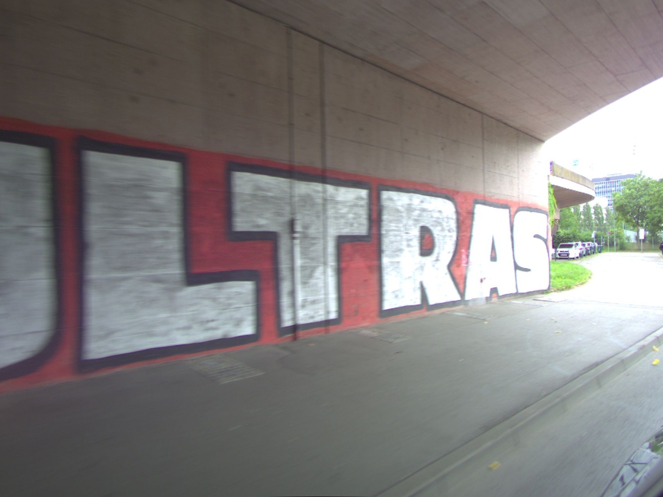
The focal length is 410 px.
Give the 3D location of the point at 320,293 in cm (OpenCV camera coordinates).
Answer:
(-17, 69, 645)

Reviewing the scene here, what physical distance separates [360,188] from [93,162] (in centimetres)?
411

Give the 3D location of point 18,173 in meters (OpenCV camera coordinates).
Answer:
(-3.03, -0.70, 3.90)

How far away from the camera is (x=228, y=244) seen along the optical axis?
213 inches

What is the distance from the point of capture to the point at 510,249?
10.8 m

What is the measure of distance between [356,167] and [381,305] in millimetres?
2372

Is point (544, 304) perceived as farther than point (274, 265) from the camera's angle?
Yes

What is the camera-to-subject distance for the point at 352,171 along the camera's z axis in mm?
6964

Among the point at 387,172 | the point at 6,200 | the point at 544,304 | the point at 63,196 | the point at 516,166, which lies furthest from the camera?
the point at 516,166

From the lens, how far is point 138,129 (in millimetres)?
4651

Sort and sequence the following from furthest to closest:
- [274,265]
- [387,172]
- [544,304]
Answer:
[544,304] → [387,172] → [274,265]

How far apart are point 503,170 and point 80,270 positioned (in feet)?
32.0

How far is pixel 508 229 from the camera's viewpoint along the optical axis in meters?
10.7

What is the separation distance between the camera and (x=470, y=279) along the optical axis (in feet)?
31.0

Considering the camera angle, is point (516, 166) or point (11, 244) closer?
point (11, 244)

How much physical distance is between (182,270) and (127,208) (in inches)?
37.1

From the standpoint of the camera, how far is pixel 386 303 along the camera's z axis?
750cm

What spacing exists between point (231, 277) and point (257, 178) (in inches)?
54.5

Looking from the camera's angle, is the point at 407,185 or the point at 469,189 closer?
the point at 407,185

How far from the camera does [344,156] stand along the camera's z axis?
6842 mm

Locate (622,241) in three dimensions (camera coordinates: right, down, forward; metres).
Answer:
(54.29, -1.29, 78.32)

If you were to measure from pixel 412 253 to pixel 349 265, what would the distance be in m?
1.73

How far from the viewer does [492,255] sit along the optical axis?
1016 centimetres
